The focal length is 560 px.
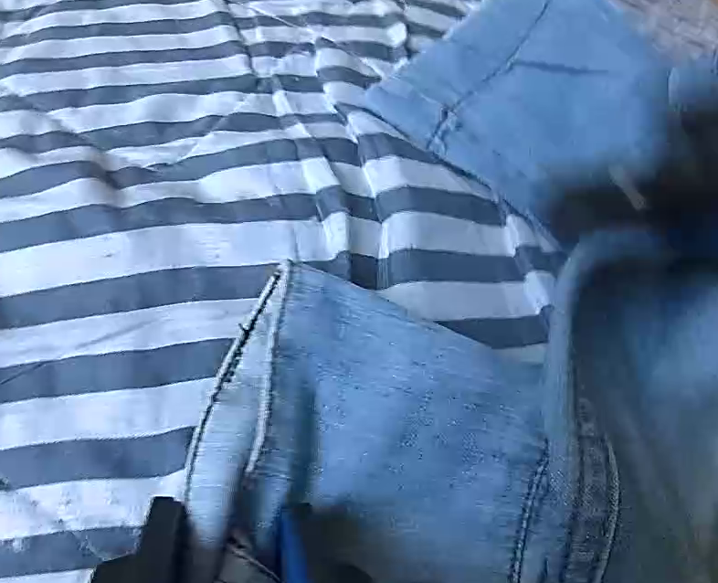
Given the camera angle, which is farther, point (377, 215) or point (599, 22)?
point (599, 22)

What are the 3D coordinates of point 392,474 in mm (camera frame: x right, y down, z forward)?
(9, 43, 132)

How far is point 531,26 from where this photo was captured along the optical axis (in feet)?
0.950

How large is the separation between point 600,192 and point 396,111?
0.298ft

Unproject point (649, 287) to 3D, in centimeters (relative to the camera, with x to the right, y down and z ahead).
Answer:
(9.9, -0.4, 17.4)

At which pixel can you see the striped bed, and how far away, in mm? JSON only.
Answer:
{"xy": [8, 185], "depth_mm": 155}

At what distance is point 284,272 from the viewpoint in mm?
144

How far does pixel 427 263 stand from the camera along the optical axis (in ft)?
0.602

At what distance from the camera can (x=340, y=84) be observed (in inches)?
8.61

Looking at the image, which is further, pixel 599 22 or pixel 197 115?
pixel 599 22

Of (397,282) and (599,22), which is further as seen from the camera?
(599,22)

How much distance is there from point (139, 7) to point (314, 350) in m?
0.182

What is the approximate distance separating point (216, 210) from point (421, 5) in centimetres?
18.3

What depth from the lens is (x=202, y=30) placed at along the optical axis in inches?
8.52

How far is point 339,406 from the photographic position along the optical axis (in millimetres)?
134

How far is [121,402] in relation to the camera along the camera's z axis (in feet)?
0.443

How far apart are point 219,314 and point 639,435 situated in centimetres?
13.2

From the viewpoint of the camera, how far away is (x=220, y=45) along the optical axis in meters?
0.214
